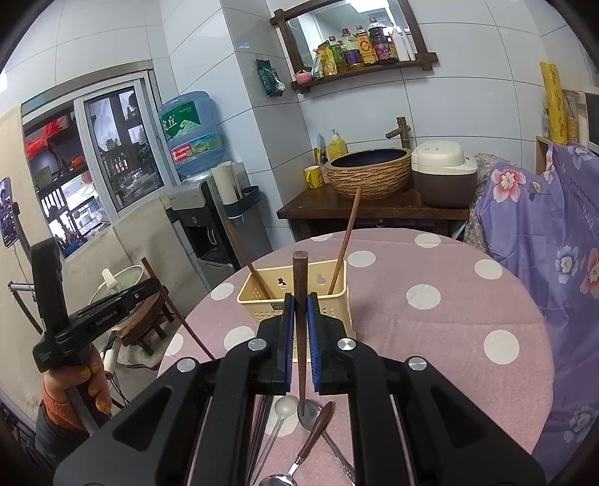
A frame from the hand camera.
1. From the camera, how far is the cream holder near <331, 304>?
Approximately 261 millimetres.
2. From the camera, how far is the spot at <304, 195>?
Approximately 1129 millimetres.
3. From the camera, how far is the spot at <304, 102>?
Approximately 1127 millimetres.
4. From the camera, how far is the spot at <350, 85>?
Approximately 953 millimetres.
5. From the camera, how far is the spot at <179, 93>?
Approximately 987 millimetres.
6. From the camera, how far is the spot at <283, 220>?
Approximately 1128 millimetres.
